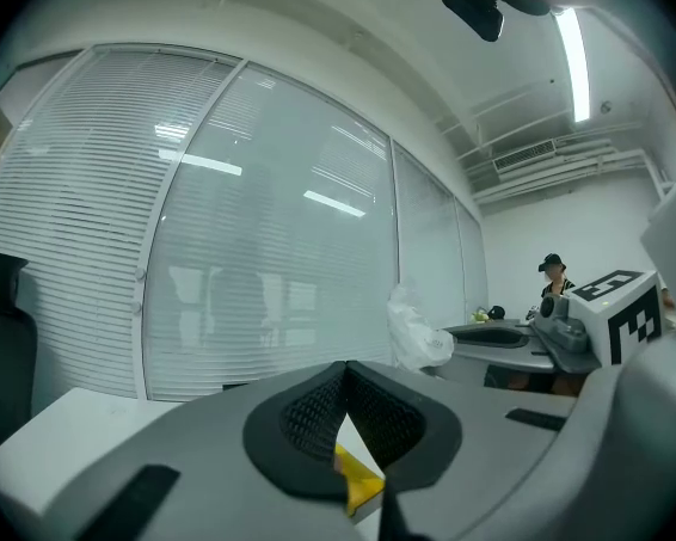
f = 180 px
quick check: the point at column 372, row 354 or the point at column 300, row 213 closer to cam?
the point at column 300, row 213
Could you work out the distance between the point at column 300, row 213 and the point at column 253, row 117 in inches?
19.5 inches
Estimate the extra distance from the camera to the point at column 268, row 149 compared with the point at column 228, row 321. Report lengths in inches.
5.4 inches
